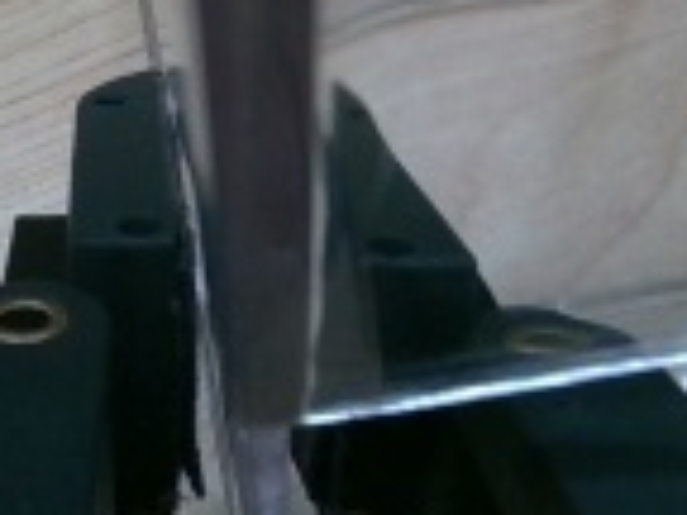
What is the distance between the spot at pixel (93, 2) and the spot at pixel (31, 412), measured point to point? [cm] about 12.3 centimetres
How far is the spot at pixel (54, 426) to the spot at pixel (54, 64)? [cm] about 11.4 centimetres
Which lies at a shorter distance from the camera: the spot at pixel (646, 460) or the spot at pixel (69, 107)? the spot at pixel (646, 460)
Note to self: check how much farther the spot at pixel (93, 2) is from the camera than the spot at pixel (54, 426). [cm] about 10.9 centimetres
